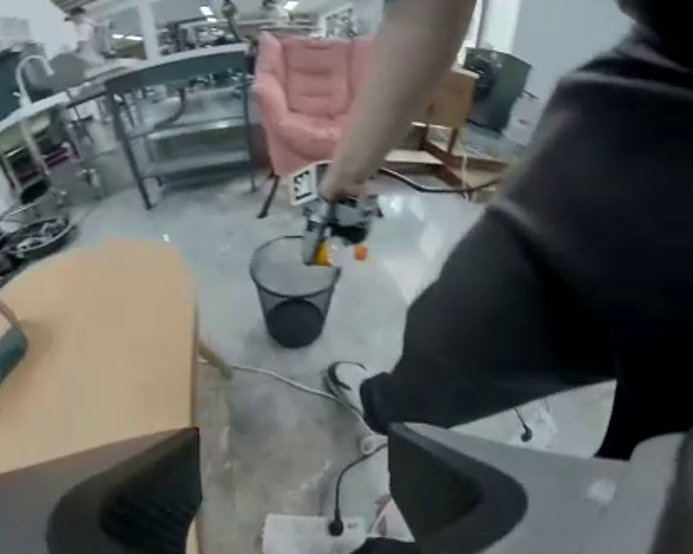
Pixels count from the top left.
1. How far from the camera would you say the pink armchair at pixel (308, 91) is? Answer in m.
1.202
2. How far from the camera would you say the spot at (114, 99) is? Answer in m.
0.762
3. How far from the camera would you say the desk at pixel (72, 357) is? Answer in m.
0.179
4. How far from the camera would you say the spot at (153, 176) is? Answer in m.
1.136
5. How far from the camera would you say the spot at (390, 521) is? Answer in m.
0.453
